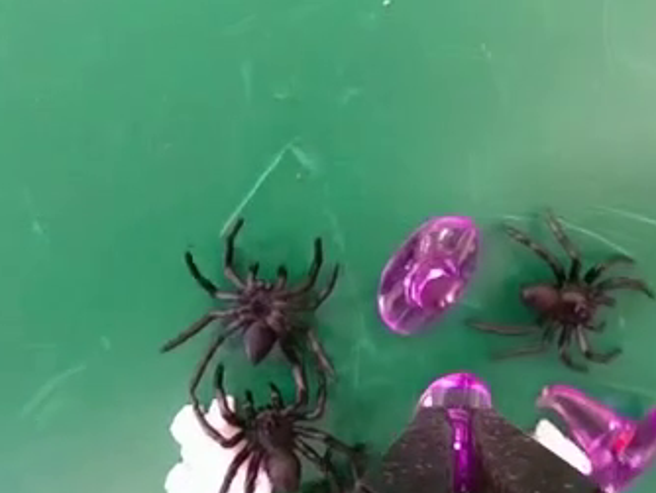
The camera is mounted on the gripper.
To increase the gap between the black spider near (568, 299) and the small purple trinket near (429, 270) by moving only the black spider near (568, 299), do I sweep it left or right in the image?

right

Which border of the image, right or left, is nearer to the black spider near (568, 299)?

right

